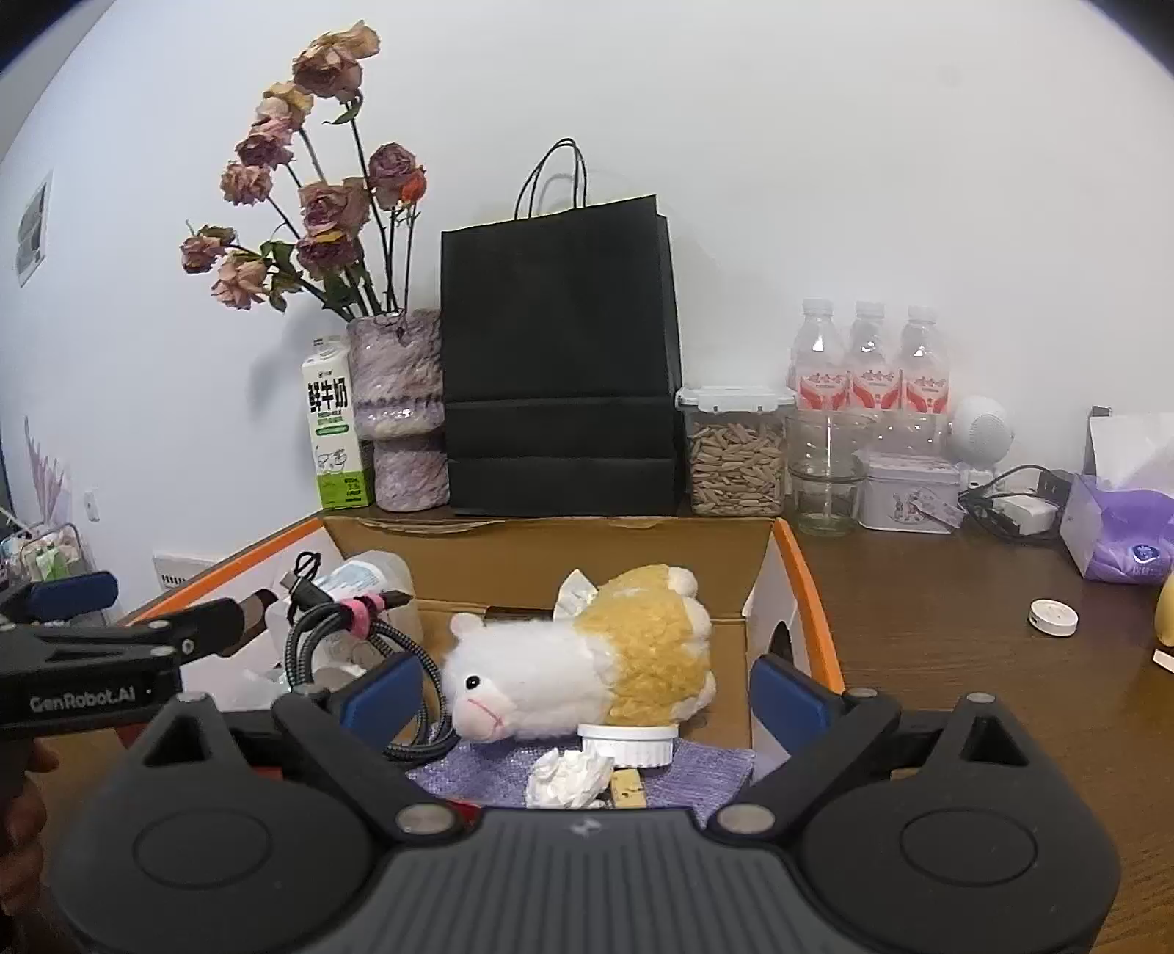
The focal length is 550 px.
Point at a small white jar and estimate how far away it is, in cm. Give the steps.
Pixel: (628, 745)
Endpoints: (581, 745), (674, 747)
Size in the image = sqrt((674 - 581)^2 + (747 - 745)^2) = 93 px
Actual size: about 3.7 cm
Depth = focal length * actual size / size in the image = 550 * 3.7 / 93 = 21.9 cm
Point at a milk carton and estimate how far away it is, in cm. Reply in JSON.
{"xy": [334, 434], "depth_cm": 65.7}
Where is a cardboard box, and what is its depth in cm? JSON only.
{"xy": [797, 566], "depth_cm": 24.4}
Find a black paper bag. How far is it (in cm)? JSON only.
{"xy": [562, 368], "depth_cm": 54.1}
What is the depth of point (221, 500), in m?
0.902
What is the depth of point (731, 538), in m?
0.322
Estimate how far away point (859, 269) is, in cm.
51.9
